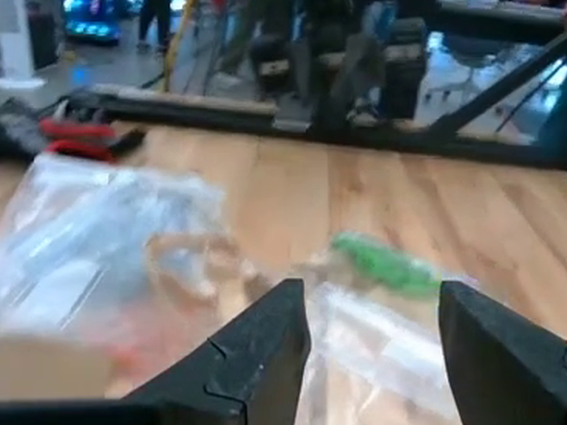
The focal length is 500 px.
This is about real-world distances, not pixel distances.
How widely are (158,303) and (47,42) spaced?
387.2 centimetres

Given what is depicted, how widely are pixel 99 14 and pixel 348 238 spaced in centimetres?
374.7

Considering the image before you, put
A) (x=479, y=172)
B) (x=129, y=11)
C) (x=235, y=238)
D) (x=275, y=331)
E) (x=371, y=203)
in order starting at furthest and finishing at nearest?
(x=129, y=11) → (x=479, y=172) → (x=371, y=203) → (x=235, y=238) → (x=275, y=331)

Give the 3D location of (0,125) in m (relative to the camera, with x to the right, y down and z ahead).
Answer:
(-0.295, -0.091, 0.557)

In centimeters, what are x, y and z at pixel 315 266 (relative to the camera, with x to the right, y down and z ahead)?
(2.9, 4.7, 43.1)

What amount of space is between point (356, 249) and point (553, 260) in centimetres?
20.4

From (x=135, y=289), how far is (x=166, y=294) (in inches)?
0.83

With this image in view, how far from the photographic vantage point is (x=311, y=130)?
29.66 inches

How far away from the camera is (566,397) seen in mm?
57

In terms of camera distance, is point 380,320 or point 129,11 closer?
point 380,320

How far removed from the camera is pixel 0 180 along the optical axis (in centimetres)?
54.0

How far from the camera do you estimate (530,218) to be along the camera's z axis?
1.834 feet

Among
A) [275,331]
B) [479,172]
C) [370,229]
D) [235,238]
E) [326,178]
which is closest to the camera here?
[275,331]

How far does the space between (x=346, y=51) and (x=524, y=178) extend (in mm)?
362

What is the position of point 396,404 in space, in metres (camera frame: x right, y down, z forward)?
(0.068, 0.116, 0.295)

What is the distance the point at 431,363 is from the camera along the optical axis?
0.327 metres

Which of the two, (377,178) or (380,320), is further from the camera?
(377,178)

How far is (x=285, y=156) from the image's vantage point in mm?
677

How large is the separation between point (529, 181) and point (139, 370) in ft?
1.928

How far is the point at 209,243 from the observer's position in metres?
0.442

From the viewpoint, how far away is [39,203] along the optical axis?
406 mm

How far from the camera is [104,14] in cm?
366.5

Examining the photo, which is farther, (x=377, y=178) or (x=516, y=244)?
(x=377, y=178)
